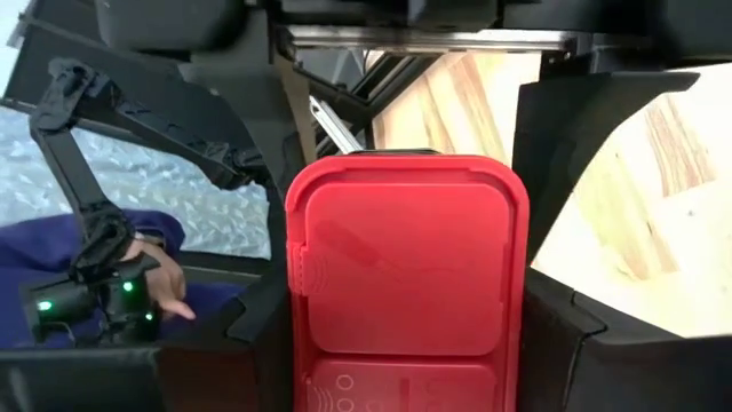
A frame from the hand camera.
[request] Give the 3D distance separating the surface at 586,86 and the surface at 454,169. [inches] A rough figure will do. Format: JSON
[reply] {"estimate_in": 3}
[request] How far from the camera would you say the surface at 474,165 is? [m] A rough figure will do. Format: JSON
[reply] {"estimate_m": 0.07}
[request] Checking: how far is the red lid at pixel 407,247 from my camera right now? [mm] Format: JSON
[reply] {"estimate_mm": 71}
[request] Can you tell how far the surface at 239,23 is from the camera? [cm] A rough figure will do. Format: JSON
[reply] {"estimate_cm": 10}
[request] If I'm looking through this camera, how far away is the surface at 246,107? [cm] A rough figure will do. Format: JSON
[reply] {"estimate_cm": 11}
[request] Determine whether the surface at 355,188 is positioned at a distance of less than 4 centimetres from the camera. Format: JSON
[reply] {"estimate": false}
